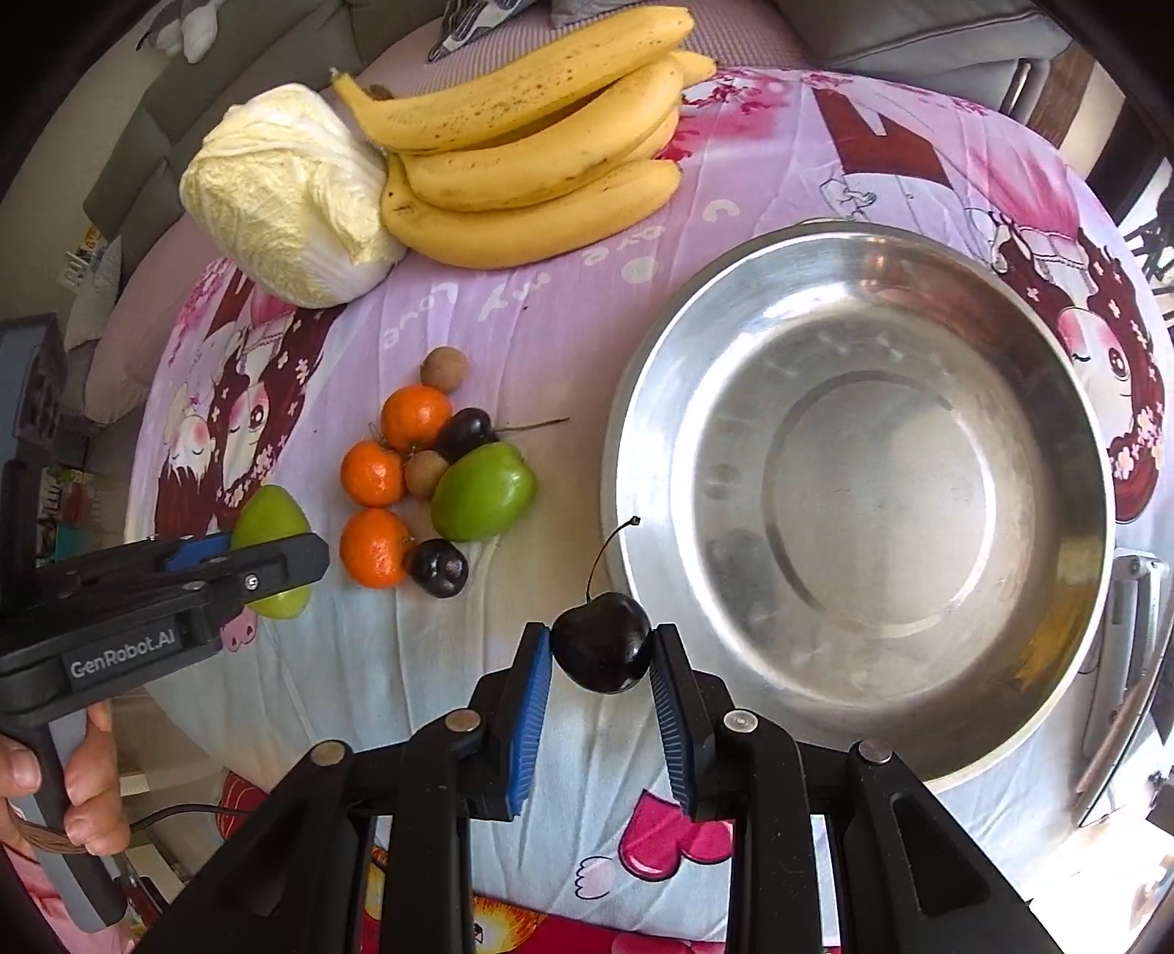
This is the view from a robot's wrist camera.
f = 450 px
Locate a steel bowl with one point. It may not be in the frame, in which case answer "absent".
(866,484)

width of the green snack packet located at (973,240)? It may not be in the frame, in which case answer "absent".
absent

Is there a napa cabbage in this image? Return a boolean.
True

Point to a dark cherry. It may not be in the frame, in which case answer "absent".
(602,642)

